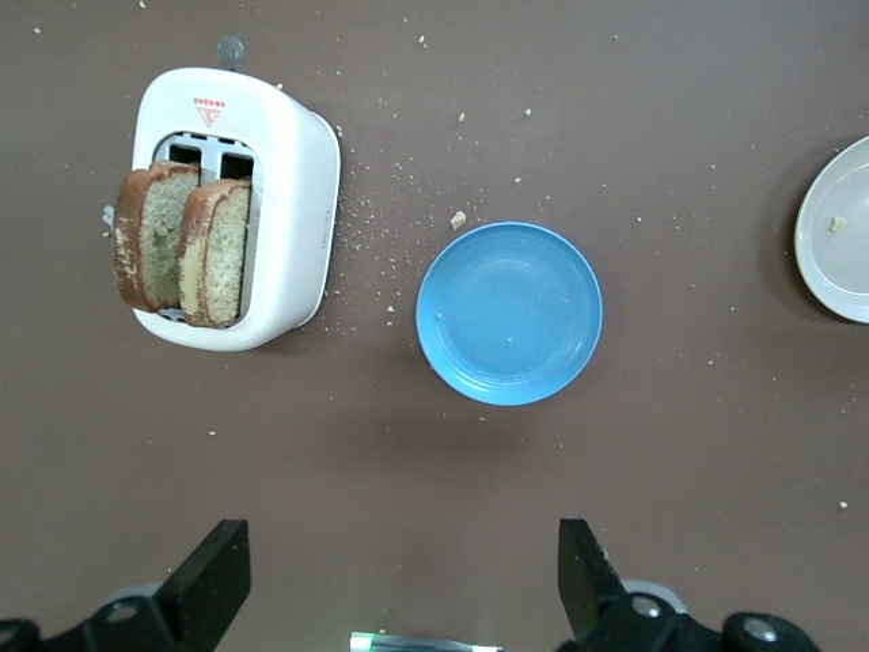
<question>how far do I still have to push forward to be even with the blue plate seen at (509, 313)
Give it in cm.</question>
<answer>About 42.0 cm.</answer>
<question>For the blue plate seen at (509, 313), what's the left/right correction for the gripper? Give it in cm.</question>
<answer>Right: 8.6 cm.</answer>
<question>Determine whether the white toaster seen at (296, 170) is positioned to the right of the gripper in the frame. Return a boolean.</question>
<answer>False</answer>
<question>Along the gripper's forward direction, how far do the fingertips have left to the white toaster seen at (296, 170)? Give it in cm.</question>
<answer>About 27.0 cm.</answer>
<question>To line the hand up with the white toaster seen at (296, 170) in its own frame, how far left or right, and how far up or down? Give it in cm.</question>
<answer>Left: 10.4 cm, up: 16.8 cm.</answer>
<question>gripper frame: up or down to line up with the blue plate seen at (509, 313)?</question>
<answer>Up.</answer>
